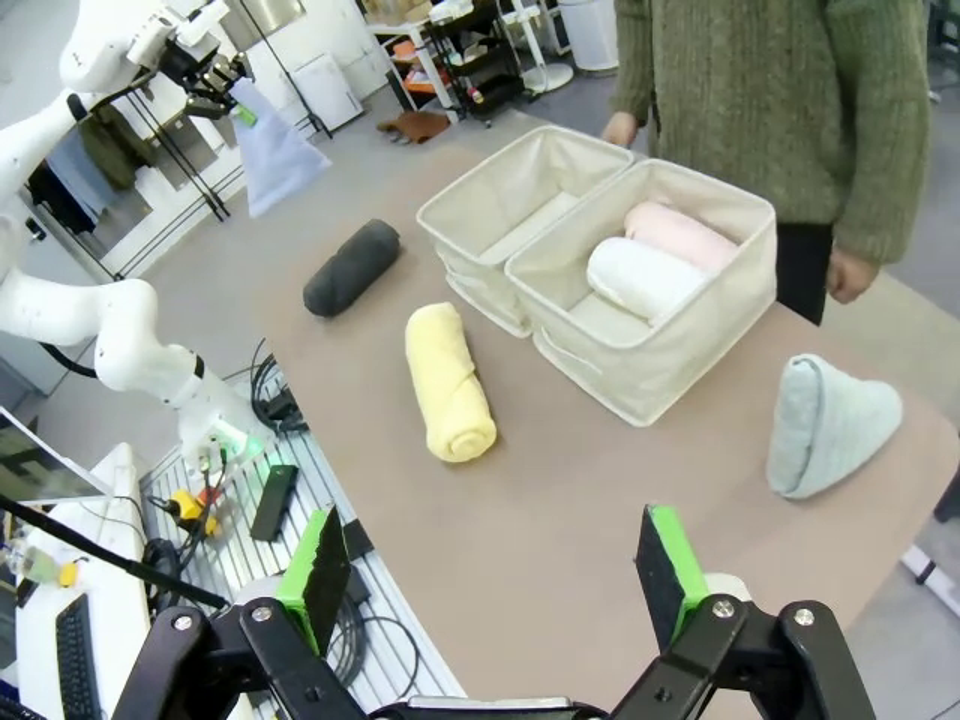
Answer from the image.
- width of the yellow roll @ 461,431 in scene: 7.8 centimetres.
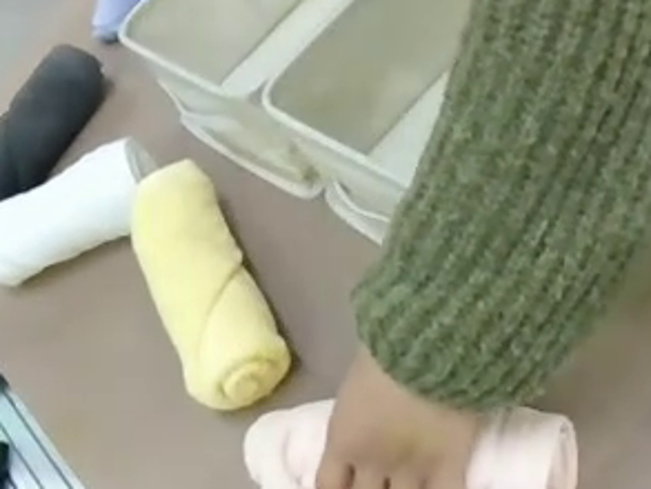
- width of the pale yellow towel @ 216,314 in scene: 7.8 centimetres.
